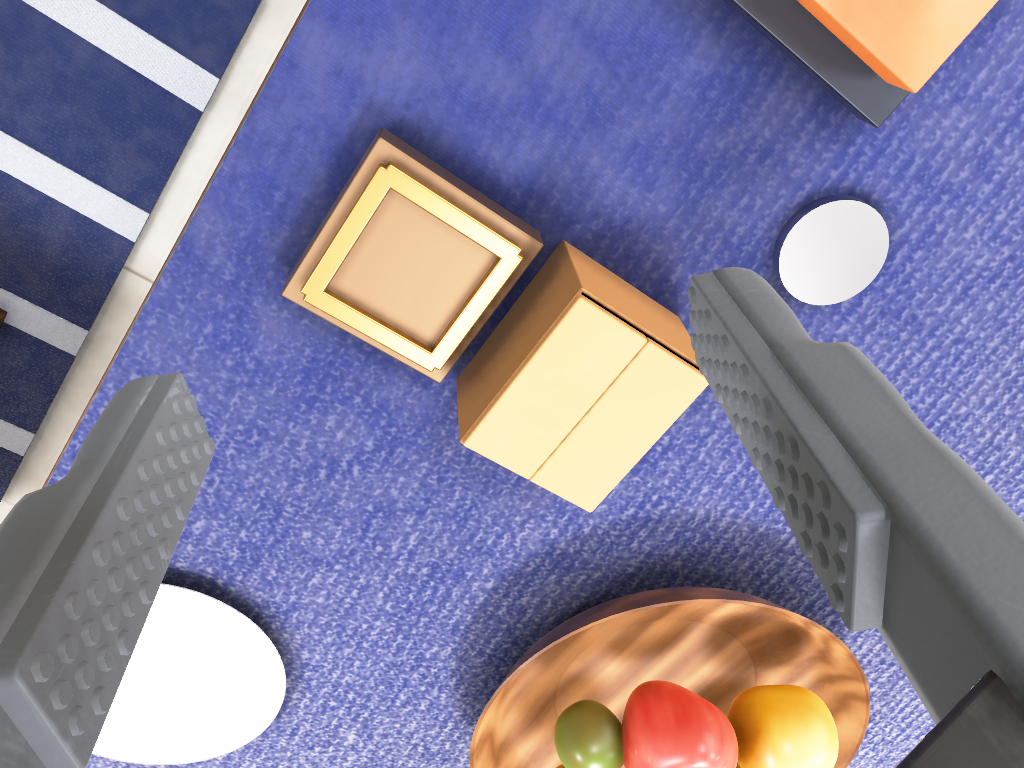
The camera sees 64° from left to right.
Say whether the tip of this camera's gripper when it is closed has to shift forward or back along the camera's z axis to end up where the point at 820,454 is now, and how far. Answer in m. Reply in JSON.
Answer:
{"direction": "back", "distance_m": 0.048}

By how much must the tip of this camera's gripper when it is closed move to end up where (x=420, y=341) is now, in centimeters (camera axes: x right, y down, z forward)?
(-6.5, -3.2, 54.8)

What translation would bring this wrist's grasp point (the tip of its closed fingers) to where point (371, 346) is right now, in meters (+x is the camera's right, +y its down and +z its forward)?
(-0.111, -0.029, 0.584)

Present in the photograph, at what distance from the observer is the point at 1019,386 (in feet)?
2.622

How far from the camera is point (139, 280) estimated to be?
145.1 centimetres

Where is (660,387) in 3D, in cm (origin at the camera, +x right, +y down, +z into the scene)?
(11.4, 0.3, 63.6)

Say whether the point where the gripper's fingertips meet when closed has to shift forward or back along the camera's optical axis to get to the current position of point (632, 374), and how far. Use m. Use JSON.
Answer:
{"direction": "forward", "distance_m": 0.493}

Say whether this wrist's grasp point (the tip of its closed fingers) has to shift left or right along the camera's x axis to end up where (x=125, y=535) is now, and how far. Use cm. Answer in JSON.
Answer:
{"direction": "left", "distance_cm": 3.7}

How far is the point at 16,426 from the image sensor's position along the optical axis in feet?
5.106

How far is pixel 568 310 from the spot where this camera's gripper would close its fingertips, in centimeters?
46.9

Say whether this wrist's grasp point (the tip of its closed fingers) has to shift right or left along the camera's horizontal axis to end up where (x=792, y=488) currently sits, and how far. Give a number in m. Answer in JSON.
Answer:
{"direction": "right", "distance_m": 0.043}

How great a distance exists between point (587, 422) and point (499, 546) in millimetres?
251

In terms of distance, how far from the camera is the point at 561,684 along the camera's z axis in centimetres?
94.5

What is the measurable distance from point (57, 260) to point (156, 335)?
0.869m

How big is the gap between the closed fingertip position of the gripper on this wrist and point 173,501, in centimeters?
4.5

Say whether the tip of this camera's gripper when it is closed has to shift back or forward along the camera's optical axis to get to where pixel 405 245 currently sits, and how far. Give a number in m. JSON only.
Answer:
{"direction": "forward", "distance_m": 0.505}

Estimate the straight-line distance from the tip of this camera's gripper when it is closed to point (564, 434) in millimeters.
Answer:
520

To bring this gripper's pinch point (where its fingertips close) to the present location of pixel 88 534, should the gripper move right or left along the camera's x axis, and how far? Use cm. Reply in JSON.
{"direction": "left", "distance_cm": 3.9}

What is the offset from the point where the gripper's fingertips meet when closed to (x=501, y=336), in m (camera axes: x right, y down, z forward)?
(0.002, -0.037, 0.560)

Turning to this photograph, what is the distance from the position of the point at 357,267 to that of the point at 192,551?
1.192 feet
